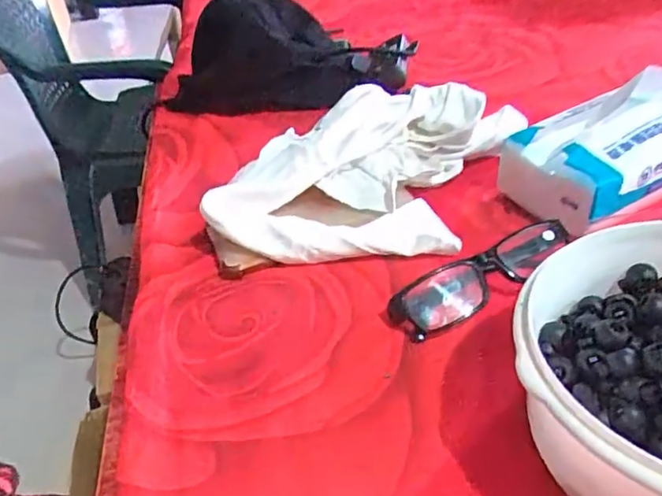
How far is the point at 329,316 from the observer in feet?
1.293

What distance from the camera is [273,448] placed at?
0.314 metres

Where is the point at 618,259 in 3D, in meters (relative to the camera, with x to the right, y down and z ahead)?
(0.158, 0.006, 0.323)

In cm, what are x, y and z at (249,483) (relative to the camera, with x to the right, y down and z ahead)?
(-4.2, 12.0, 29.9)

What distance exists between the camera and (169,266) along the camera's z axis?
0.450 meters

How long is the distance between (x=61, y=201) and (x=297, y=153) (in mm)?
1960

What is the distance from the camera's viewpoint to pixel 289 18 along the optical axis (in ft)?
2.241

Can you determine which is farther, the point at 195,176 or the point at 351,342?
the point at 195,176

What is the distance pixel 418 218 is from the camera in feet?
1.413

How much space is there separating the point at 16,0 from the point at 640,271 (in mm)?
1125

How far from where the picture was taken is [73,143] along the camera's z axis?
1.020 metres

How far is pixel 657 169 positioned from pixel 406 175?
0.604 feet

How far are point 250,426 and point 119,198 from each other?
32.81 inches

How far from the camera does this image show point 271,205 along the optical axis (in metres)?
0.460

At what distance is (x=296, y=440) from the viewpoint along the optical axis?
0.317m

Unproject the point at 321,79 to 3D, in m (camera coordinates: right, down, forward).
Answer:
(-0.010, -0.193, 0.672)

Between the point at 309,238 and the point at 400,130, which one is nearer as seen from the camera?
the point at 309,238

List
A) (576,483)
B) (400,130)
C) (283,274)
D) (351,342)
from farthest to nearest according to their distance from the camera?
(400,130)
(283,274)
(351,342)
(576,483)

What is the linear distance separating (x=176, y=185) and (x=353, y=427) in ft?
0.993

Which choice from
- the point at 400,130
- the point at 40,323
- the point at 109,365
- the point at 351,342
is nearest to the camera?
the point at 351,342

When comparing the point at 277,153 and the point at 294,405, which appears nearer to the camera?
the point at 294,405

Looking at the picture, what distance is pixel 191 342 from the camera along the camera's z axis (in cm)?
38.1

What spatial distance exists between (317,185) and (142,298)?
16.3cm
